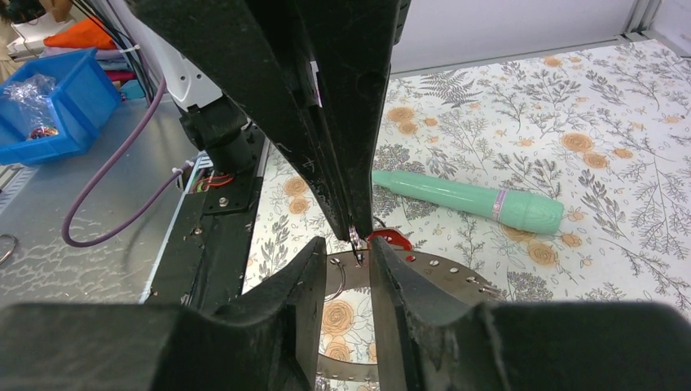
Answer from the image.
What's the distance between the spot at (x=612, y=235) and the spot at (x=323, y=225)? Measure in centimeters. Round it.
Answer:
34 centimeters
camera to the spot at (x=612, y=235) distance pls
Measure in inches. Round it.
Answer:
15 inches
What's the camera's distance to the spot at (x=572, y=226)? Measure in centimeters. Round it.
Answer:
41 centimeters
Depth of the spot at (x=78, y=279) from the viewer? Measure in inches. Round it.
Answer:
19 inches
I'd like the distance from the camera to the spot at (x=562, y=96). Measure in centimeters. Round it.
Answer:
57 centimeters
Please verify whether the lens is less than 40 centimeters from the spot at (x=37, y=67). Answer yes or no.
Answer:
no
